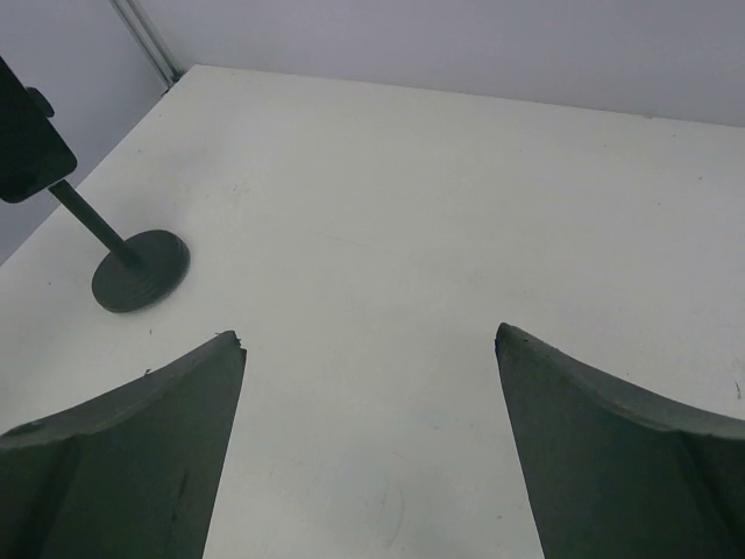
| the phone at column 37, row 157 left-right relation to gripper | left |
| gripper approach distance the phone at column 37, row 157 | 9.5 in |
